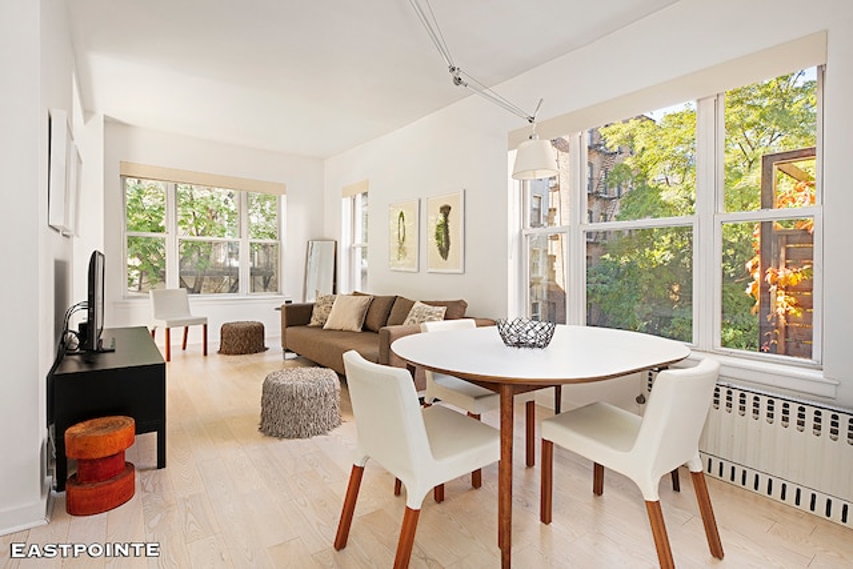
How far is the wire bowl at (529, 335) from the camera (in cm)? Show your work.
Endpoints: (496, 326), (555, 329)
Physical size: about 27.0 cm
Size in pixels = sqrt((555 - 496)^2 + (329 - 326)^2) = 59 px
Focal length: about 440 px
Distance = focal length * physical size / size in pixels = 440 * 27.0 / 59 = 201.4 cm
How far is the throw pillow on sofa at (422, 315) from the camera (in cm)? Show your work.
Endpoints: (408, 313), (446, 311)
Physical size: about 31.8 cm
Size in pixels = sqrt((446 - 408)^2 + (313 - 311)^2) = 38 px
Distance = focal length * physical size / size in pixels = 440 * 31.8 / 38 = 368.2 cm
